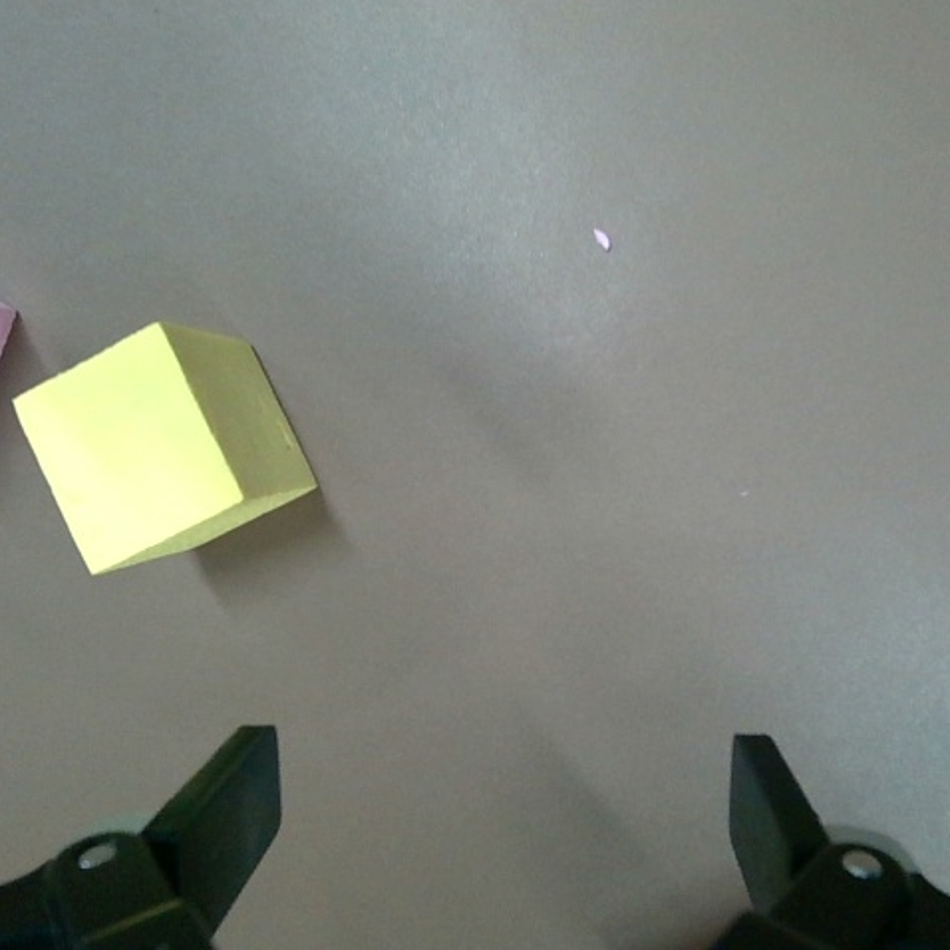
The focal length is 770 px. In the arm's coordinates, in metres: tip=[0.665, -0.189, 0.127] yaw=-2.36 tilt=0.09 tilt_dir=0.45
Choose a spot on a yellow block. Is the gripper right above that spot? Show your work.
Yellow block: at (161, 442)
Spot straight below the gripper: (557, 623)
Error right in the image ≈ -0.120 m
Error up in the image ≈ 0.072 m
Image right, in the arm's axes = (cos(yaw), sin(yaw)) = (cos(-2.36), sin(-2.36)) = (-0.710, -0.704)
Image up, in the arm's axes = (-sin(yaw), cos(yaw)) = (0.704, -0.710)
Move = error right × image right + error up × image up = -0.120 × (-0.710, -0.704) + 0.072 × (0.704, -0.710) = (0.136, 0.033) m
New position = tip + move = (0.665, -0.189) + (0.136, 0.033) = (0.801, -0.156) m
Length of the move = √(0.136² + 0.033²) = 0.140 m
Lined up (within 0.02 m)? 0.140 ≥ 0.02, so no
